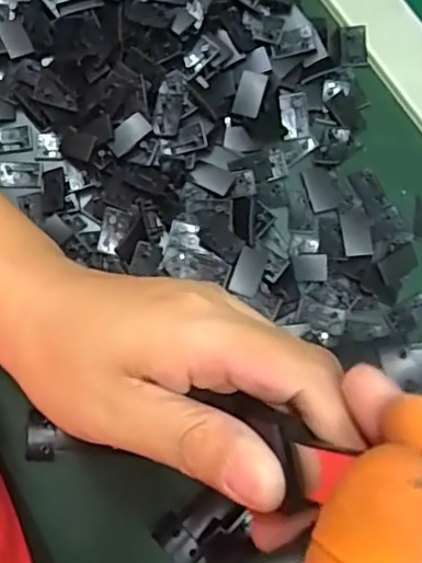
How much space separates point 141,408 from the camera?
19.5cm

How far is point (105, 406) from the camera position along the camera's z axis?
19.7 centimetres

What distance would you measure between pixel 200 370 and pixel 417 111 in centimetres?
26.1

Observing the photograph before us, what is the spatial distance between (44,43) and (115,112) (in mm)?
63

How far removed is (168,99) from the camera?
34.8 centimetres

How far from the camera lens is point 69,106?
351mm

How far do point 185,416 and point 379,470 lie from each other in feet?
0.207

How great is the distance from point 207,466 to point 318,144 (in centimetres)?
23.5

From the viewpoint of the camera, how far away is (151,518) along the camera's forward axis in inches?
13.16

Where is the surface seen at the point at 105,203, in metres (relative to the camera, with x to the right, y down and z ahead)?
(-0.059, -0.044, 0.346)

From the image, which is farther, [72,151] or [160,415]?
[72,151]

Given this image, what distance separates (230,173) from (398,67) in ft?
0.409

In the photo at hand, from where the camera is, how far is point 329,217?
0.363 metres

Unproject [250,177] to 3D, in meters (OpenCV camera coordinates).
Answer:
(0.021, -0.058, 0.351)

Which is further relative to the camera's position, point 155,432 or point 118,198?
point 118,198

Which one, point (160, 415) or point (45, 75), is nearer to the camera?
point (160, 415)

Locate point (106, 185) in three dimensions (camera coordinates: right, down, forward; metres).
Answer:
(-0.059, -0.055, 0.350)

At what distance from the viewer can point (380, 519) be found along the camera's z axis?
5.81 inches

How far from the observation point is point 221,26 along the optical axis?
14.14 inches

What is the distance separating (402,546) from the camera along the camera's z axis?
0.147 metres

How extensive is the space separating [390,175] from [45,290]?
0.233 metres
